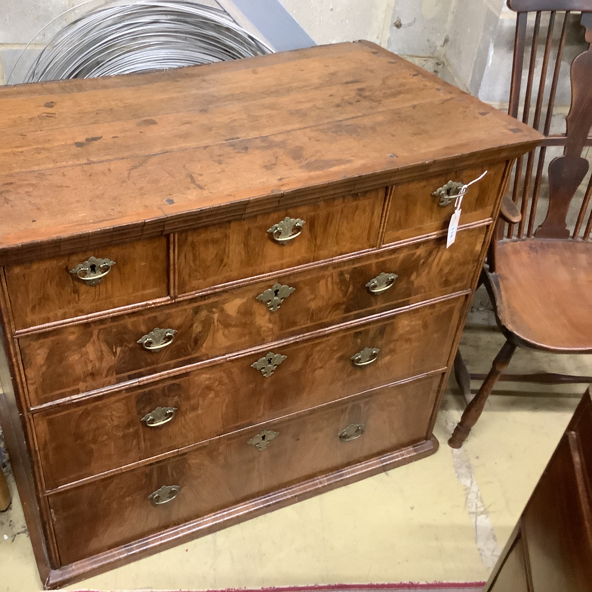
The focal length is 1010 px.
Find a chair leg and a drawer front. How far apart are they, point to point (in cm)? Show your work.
Chair leg: at (481, 396), depth: about 224.4 cm
Drawer front: at (240, 316), depth: about 178.7 cm
Offset in the image plane: about 58.6 cm
Depth offset = 224.4 - 178.7 = 45.7 cm
Distance = sqrt(offset in the image plane^2 + depth offset^2) = sqrt(58.6^2 + 45.7^2) = 74.3 cm
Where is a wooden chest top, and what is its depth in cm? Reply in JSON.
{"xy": [197, 146], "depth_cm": 173.8}
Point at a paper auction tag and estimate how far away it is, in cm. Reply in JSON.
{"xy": [457, 211], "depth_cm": 181.6}
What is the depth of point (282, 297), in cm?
179.2
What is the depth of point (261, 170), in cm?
167.3
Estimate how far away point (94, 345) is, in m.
1.69
